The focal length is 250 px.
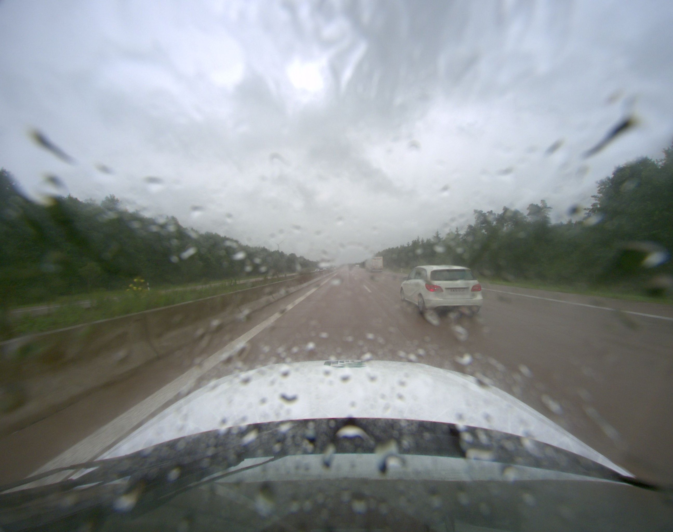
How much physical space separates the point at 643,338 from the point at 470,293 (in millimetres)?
3148

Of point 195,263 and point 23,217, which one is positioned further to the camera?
point 195,263

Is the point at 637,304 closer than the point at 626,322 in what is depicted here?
No

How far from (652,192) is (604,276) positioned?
8014 mm

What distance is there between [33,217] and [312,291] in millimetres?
46914

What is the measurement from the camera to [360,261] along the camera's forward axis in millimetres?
60228

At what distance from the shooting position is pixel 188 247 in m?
52.6

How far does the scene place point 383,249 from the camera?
5976cm

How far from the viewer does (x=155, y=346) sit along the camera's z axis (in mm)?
4324

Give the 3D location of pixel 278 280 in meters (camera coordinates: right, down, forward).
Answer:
(-3.60, 0.93, 14.42)

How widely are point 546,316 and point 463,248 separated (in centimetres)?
5068

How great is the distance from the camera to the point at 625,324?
6157mm

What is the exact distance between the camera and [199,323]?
19.1 ft

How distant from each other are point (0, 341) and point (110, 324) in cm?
111

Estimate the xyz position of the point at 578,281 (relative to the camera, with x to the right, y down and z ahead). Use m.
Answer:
(24.87, 1.75, 26.37)

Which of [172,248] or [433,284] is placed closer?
[433,284]

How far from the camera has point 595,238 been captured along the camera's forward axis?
25991 millimetres

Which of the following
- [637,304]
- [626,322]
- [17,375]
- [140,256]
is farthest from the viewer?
[140,256]

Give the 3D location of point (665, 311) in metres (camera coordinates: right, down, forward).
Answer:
(9.93, 1.41, 7.72)

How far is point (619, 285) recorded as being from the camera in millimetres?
22973

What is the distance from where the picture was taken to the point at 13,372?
256 cm

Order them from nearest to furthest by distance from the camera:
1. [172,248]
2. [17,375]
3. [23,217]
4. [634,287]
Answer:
[17,375]
[634,287]
[23,217]
[172,248]

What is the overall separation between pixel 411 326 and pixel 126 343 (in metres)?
5.60
